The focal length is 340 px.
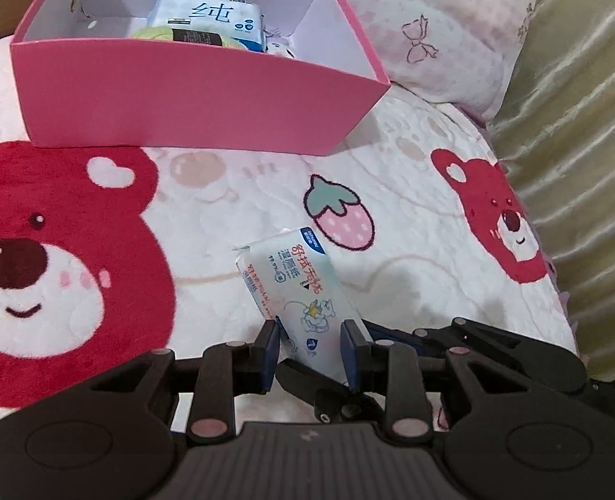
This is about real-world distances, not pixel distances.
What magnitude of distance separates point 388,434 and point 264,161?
273mm

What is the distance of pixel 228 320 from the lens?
0.227m

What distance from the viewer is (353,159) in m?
0.350

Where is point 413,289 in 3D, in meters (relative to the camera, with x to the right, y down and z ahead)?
(0.098, 0.037, 0.308)

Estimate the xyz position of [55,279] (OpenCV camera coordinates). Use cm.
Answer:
(-16.5, 2.0, 18.1)

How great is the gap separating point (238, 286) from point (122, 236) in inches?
3.59

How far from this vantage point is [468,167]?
0.450 m

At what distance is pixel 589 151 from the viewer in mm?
549

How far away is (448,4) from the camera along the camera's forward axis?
37.4cm

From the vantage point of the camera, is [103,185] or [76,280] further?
[103,185]

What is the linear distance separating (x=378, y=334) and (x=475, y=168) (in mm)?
395

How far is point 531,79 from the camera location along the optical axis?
66.0 cm

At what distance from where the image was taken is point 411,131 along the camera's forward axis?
423mm

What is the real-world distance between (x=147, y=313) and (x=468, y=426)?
20.1 cm

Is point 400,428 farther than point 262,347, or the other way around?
point 262,347

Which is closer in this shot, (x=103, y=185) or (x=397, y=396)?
(x=397, y=396)

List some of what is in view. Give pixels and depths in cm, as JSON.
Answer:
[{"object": "bed cover", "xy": [395, 259], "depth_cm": 31.6}]

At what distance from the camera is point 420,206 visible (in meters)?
0.364
